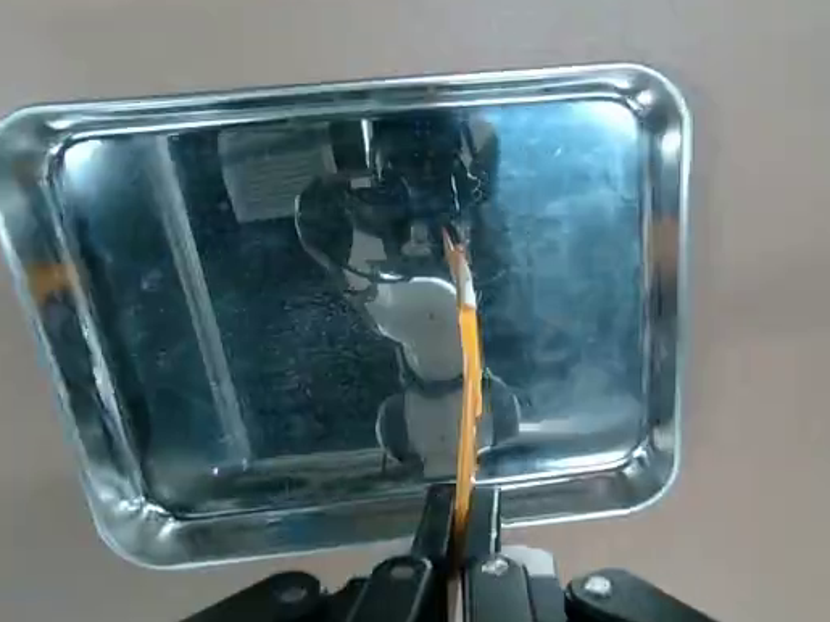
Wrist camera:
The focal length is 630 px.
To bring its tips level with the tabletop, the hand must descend 13.5cm.
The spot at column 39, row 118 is 2.0cm above the tabletop.
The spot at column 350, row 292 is 0.0cm above the tabletop.
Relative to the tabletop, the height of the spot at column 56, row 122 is 1.5cm.
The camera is 26.6cm above the tabletop.
